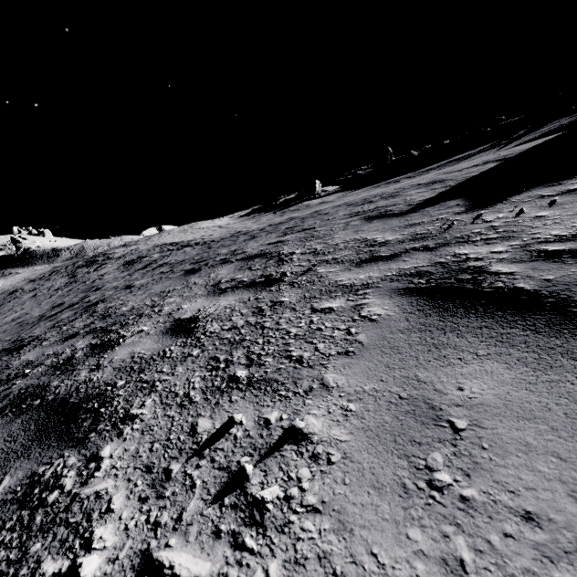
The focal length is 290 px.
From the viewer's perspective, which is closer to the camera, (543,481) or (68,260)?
(543,481)

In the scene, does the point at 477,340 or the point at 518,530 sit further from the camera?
the point at 477,340

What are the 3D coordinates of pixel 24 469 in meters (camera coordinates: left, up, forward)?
(1.24, -0.85, 1.38)

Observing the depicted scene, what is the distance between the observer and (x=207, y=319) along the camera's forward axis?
2760mm

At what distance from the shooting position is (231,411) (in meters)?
1.32

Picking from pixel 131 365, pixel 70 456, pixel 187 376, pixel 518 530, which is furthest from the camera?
pixel 131 365

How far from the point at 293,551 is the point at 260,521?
13 centimetres

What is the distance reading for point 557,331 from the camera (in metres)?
1.16

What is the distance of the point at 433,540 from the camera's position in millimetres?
653

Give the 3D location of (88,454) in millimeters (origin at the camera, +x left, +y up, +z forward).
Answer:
(916, -758, 1339)

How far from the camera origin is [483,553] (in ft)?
1.99

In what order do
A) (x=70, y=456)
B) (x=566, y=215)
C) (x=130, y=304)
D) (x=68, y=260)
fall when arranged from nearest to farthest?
(x=70, y=456) < (x=566, y=215) < (x=130, y=304) < (x=68, y=260)

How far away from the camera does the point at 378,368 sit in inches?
50.7

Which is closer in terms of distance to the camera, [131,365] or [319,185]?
[131,365]

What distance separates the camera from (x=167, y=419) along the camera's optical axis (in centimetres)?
141

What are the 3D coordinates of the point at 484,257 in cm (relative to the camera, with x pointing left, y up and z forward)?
(-144, 23, 214)

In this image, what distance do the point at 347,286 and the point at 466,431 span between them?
5.35 feet

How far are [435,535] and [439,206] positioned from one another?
4764 mm

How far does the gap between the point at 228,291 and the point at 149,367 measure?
158 cm

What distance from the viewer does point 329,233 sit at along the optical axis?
5.48m

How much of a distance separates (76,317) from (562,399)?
269 inches

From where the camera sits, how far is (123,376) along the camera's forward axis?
6.78 feet

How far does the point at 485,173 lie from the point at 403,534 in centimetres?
825
